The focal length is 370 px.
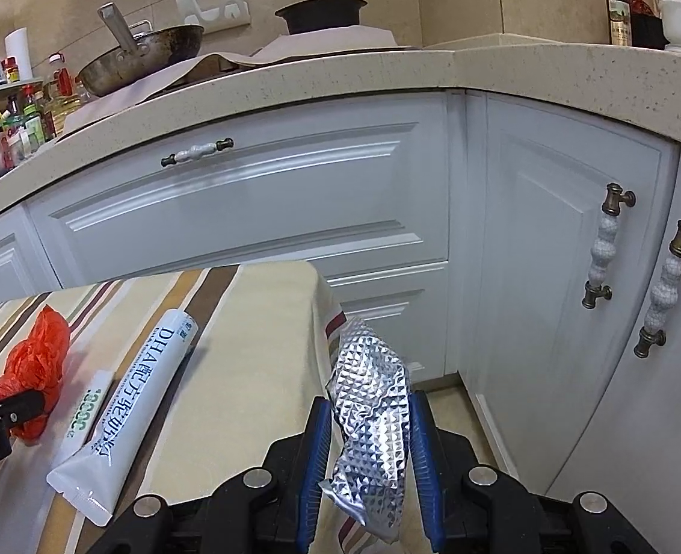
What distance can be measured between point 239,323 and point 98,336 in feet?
0.45

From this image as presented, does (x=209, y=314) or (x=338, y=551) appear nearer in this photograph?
(x=338, y=551)

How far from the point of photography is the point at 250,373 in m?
0.20

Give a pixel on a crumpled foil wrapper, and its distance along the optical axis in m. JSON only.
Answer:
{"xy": [370, 424], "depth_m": 0.105}

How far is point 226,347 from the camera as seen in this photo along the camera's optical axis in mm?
226

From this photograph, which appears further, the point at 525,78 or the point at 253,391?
the point at 525,78

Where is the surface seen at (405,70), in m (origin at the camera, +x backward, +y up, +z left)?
(-0.472, 0.304, -0.088)

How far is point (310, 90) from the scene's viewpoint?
0.48m

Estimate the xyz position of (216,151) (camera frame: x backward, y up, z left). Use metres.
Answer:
(-0.517, 0.192, 0.189)

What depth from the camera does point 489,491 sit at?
0.211 feet

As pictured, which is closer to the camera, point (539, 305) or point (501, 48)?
point (501, 48)

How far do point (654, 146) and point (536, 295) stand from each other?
27.0cm

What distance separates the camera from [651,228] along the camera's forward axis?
0.685 ft

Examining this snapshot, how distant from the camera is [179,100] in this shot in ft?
1.52

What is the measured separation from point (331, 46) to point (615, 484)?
75.6cm

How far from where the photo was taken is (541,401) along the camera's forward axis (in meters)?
0.43

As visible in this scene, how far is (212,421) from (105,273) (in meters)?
0.57

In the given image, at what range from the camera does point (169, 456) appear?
0.16 m
